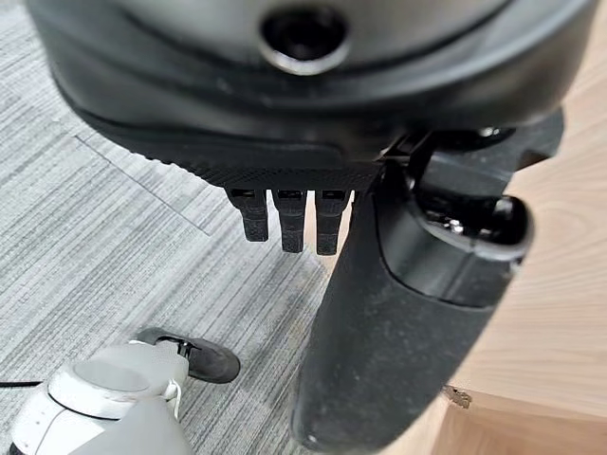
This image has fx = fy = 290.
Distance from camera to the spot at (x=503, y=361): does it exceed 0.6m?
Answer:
Nope.
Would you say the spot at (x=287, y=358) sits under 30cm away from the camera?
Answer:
Nope.
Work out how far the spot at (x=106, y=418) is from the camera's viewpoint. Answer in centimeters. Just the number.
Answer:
24.2
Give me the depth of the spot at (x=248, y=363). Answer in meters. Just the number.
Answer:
0.554
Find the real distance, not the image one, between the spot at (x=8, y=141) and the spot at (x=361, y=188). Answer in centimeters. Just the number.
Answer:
73.9
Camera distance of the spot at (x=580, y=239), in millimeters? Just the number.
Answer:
225
